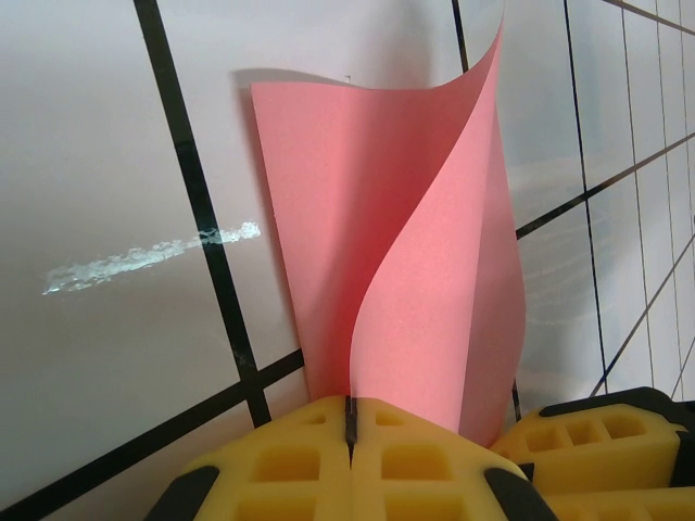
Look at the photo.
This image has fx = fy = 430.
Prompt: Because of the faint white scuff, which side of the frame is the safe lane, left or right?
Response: Right

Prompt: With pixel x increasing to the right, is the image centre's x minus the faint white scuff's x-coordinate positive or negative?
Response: Positive

